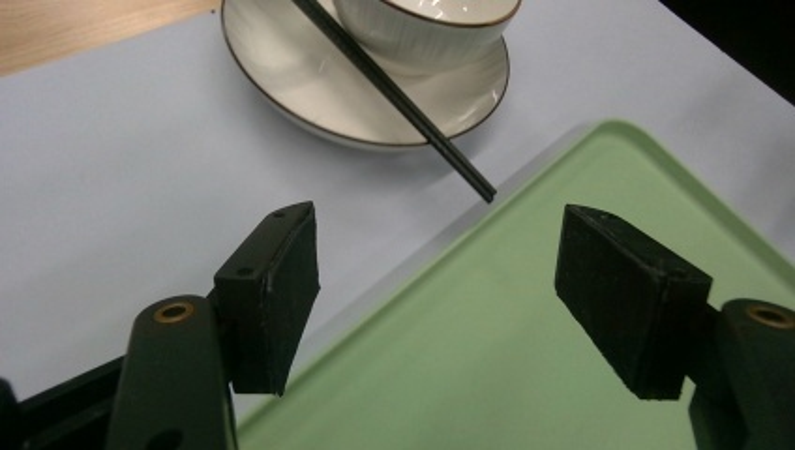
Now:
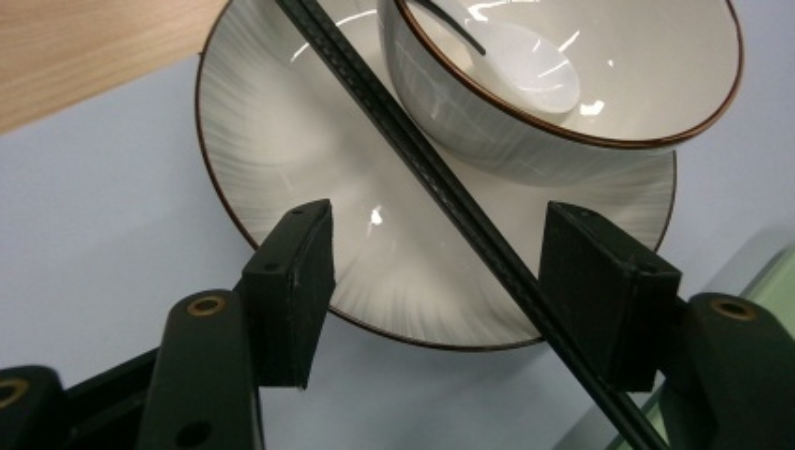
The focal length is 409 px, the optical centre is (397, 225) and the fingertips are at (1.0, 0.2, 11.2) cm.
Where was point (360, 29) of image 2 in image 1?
out of view
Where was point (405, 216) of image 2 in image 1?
[350, 102]
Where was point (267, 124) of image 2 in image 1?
[258, 48]
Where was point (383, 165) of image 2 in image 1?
[334, 70]
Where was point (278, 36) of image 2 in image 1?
out of view
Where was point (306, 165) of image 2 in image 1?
[284, 71]
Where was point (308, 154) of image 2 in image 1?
[286, 65]
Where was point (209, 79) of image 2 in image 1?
[228, 20]
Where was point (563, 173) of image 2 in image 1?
[442, 55]
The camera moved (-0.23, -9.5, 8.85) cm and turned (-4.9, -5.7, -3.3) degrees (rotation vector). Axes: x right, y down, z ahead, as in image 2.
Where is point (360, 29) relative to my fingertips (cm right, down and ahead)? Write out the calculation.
Same point in image 1: out of view, so can't triangulate
Depth ≈ 18.4 cm
Right of the camera = (x − centre x) × depth / focal length = (360 − 397) × 18.4 / 409 = -1.7 cm
Down from the camera = (y − centre y) × depth / focal length = (29 − 225) × 18.4 / 409 = -8.8 cm
Offset = (right, down, depth) − fingertips = (-1.7, -8.8, 18.4) − (1.0, 0.2, 11.2) = (-2.7, -9.0, 7.2) cm
Between the fingers? no
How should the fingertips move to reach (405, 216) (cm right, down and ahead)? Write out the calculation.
Same point in image 1: (350, 102)
Lens distortion: small
Without the rotation = (350, 102) rotated by (4.9, 5.7, 3.3) degrees = (398, 62)
Parallax in y = 62 − 216 = -154 px
Pixels from centre = 62 − 225 = -163 px
Depth = (focal length × move down − pixels from centre × move ahead) / parallax = (409 × (-9.5) − (-163) × 8.85) / (-154) = (-3885.5 − (-1442.55)) / (-154) = -2442.95 / (-154) = 15.9 cm
Right of the camera = (x − centre x) × depth / focal length = (405 − 397) × 15.9 / 409 = 0.3 cm
Down from the camera = (y − centre y) × depth / focal length = (216 − 225) × 15.9 / 409 = -0.3 cm
Offset = (right, down, depth) − fingertips = (0.3, -0.3, 15.9) − (1.0, 0.2, 11.2) = (-0.7, -0.5, 4.7) cm
Between the fingers? no
